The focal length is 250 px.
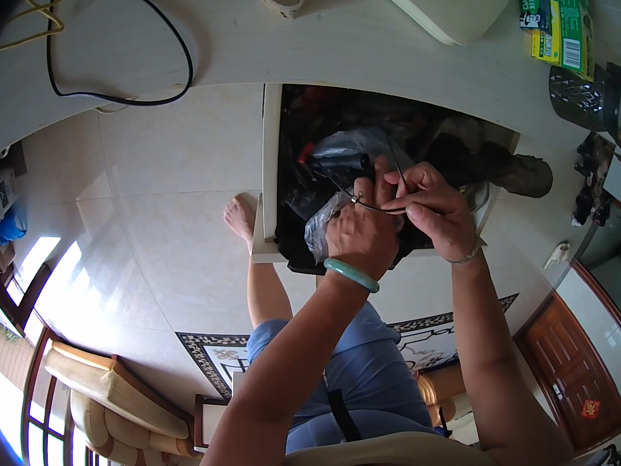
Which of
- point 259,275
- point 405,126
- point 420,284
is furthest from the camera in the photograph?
point 420,284

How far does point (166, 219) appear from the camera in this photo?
2.441 feet

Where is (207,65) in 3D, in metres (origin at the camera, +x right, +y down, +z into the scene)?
(-0.091, -0.140, 0.167)

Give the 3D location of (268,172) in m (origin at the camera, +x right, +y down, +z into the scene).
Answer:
(-0.052, -0.074, 0.300)

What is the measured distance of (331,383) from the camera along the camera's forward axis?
44.3cm

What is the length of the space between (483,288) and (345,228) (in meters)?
0.181

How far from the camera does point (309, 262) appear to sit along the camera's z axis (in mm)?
310

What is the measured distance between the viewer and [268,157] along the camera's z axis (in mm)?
289

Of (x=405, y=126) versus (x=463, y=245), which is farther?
(x=405, y=126)

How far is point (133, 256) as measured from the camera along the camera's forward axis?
2.594 feet

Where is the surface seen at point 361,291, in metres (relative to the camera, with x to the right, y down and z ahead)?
(0.055, 0.065, 0.268)

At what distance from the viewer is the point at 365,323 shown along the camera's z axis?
0.483 metres

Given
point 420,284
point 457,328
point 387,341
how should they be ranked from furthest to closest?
point 420,284 > point 387,341 > point 457,328

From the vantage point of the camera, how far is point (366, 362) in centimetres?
42.4

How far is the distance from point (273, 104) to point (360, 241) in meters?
0.178

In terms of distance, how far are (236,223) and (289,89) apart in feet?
1.689

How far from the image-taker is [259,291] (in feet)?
2.156

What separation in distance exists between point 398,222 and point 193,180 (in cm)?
62.1

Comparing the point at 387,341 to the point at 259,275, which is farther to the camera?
the point at 259,275

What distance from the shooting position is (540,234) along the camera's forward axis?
39.12 inches

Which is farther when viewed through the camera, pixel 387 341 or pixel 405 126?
pixel 387 341

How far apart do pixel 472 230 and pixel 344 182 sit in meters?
0.156

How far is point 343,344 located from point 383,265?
27.4cm
